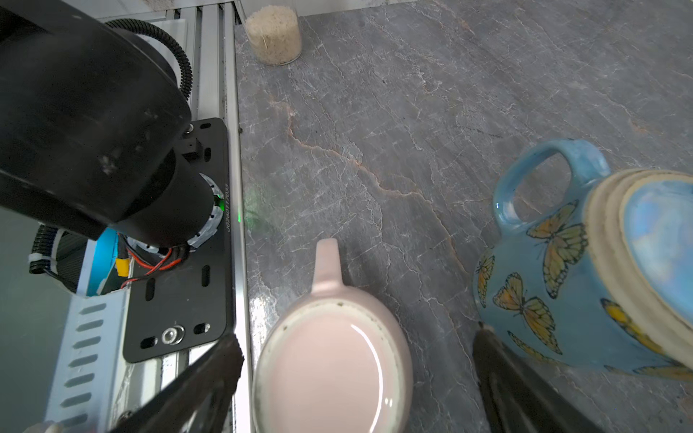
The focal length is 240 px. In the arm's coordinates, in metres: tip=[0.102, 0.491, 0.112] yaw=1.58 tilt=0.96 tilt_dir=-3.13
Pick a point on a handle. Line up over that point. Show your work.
Handle: at (585, 160)
Spot straight below the gripper: (353, 347)
Offset right in the image ≈ 0.127 m
Offset up in the image ≈ 0.083 m
Image right, in the arm's axes = (cos(yaw), sin(yaw)) = (cos(1.58), sin(1.58)) = (-0.009, 1.000)
Image up, in the arm's axes = (-sin(yaw), cos(yaw)) = (-1.000, -0.009)
Move = offset right * image right + offset up * image up = 0.127 * (-0.009, 1.000) + 0.083 * (-1.000, -0.009) = (-0.084, 0.126) m
New position = tip + move = (0.102, 0.491) + (-0.084, 0.126) = (0.018, 0.617) m
Length of the move = sqrt((-0.084)^2 + 0.126^2) = 0.151 m
Lined up to begin with (within 0.02 m)? 0.151 >= 0.02, so no
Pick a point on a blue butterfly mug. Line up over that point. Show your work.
Blue butterfly mug: at (583, 283)
Spot straight below the gripper: (353, 347)
Offset right in the image ≈ 0.096 m
Offset up in the image ≈ 0.021 m
Image right, in the arm's axes = (cos(yaw), sin(yaw)) = (cos(1.58), sin(1.58)) = (-0.009, 1.000)
Image up, in the arm's axes = (-sin(yaw), cos(yaw)) = (-1.000, -0.009)
Move = offset right * image right + offset up * image up = 0.096 * (-0.009, 1.000) + 0.021 * (-1.000, -0.009) = (-0.022, 0.096) m
New position = tip + move = (0.102, 0.491) + (-0.022, 0.096) = (0.080, 0.587) m
Length of the move = sqrt((-0.022)^2 + 0.096^2) = 0.098 m
Lined up to begin with (within 0.02 m)? 0.098 >= 0.02, so no
